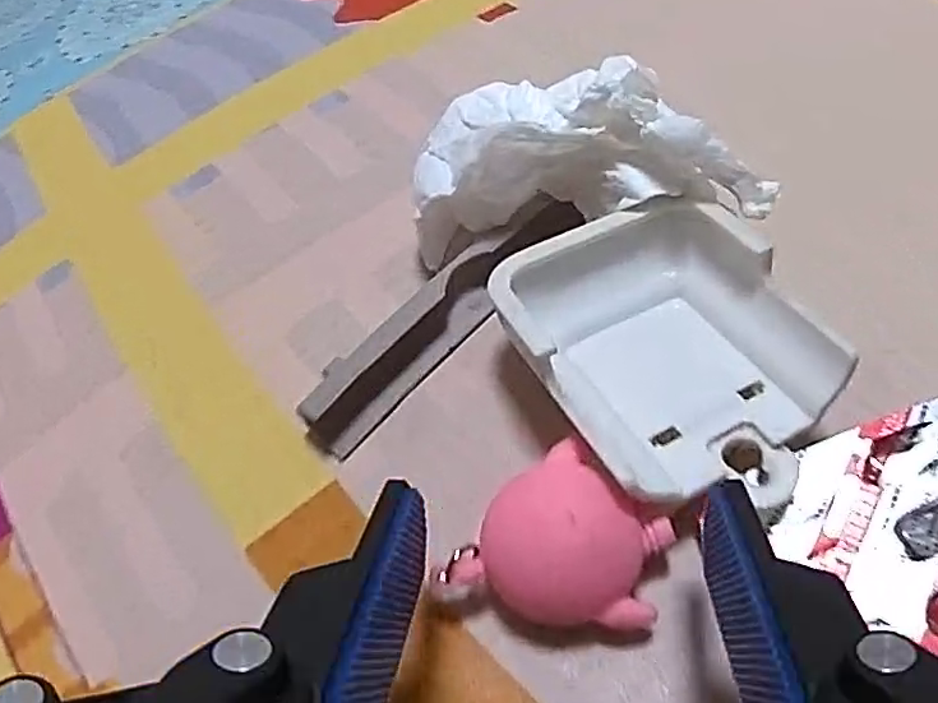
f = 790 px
1. I need to know whether the white plastic tray at (661, 345) is too wide for fingers that open to 30 millimetres. Is it? Return JSON.
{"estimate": true}
2. To get to the crumpled white tissue in this view, which way must the grey strip slide, left or right? Return JSON.
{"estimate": "right"}
3. The crumpled white tissue doesn't move, so does the colourful bed cover at (865, 77) have to travel farther from the camera or closer to the camera to get to it? Return JSON.
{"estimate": "closer"}
4. Can you tell me if the crumpled white tissue is right or left of the colourful bed cover at (865, 77) in this shot? Return JSON.
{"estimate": "left"}
